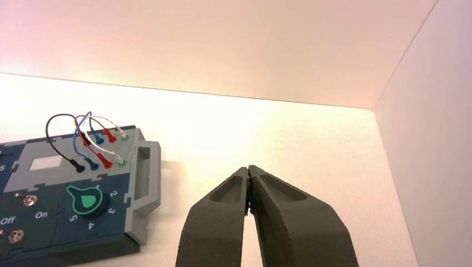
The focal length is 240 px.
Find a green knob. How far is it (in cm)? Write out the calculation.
Location: (89, 197)
Endpoints: (86, 218), (87, 188)
Apparent size = √((87 - 86)² + (218 - 188)²) = 30 px
Actual size ≈ 4.4 cm
Depth = focal length × actual size / apparent size = 240 × 4.4 / 30 = 35.2 cm
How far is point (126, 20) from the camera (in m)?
0.522
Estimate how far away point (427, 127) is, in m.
0.413
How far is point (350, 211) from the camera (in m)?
0.441
